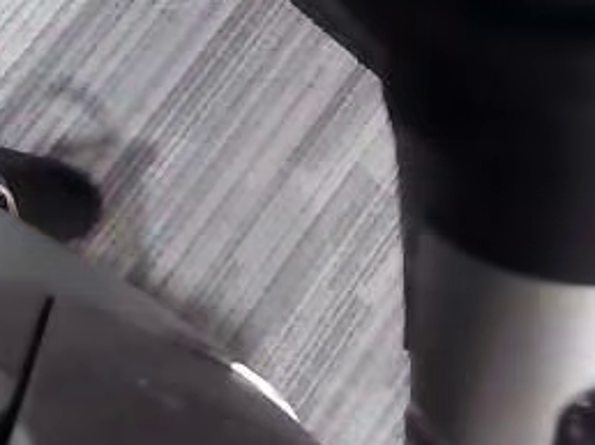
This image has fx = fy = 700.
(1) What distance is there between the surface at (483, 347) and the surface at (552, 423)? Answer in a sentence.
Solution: They're about 1.3 centimeters apart.
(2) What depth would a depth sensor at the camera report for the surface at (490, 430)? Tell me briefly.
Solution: Looks like 9.2 centimeters.
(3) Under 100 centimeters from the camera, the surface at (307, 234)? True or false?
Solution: True.
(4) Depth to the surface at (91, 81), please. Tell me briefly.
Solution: Maybe 54.8 centimeters.
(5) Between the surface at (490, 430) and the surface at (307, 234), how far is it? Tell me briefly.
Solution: Roughly 52.2 centimeters.
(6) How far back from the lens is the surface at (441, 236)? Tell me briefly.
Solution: Roughly 8.2 centimeters from the viewpoint.
